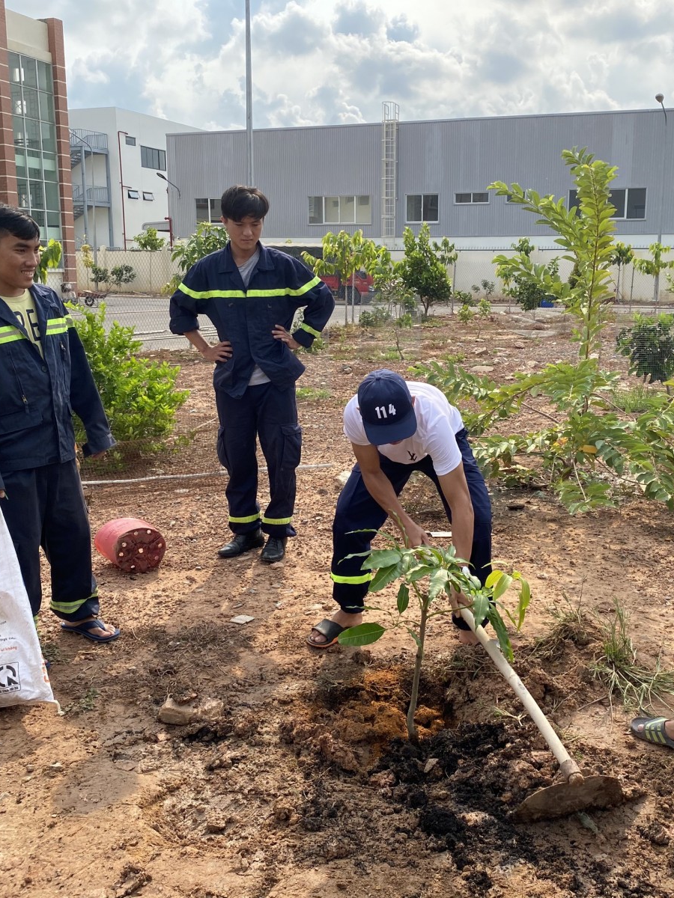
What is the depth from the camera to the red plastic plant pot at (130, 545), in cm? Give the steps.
Edges: (94, 545), (166, 545)
Physical size across the view ~ 36.3 cm
Size in pixels = 166 - 94 = 72 px
Focal length ~ 840 px
Depth = focal length * physical size / size in pixels = 840 * 36.3 / 72 = 423.5 cm
